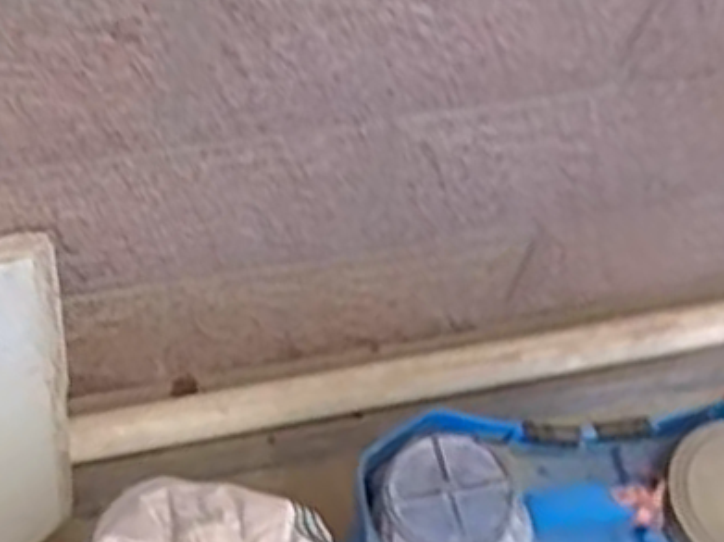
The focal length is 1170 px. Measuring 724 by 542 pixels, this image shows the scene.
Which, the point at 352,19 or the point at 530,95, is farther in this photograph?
the point at 530,95

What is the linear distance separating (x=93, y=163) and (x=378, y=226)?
0.33m

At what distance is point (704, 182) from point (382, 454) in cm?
60.0

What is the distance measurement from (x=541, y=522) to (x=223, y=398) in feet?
1.54

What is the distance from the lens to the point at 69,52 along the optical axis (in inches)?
34.87

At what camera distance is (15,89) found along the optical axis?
898mm

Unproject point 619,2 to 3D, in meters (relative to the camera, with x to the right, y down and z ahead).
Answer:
(0.213, -0.228, 1.042)

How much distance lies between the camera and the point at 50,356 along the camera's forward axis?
1.10 metres

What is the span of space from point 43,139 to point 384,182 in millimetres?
349

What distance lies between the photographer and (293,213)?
44.93 inches

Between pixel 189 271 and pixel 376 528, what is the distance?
1.256 ft

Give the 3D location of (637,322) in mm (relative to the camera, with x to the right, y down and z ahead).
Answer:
(324, 62, 1484)

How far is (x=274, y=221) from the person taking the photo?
3.735 feet

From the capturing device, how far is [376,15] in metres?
0.96

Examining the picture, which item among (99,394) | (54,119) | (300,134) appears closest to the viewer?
(54,119)

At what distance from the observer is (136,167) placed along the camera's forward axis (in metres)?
1.02

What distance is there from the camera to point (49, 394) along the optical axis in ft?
3.70

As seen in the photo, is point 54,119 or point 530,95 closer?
point 54,119

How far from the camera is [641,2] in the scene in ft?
3.46

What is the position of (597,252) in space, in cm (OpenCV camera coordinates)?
(26.5, -2.2, 141.9)

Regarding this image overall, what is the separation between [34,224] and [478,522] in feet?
1.56

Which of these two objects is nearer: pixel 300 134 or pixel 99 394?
pixel 300 134

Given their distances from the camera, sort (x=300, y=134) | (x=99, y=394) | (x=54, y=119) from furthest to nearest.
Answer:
(x=99, y=394) > (x=300, y=134) > (x=54, y=119)
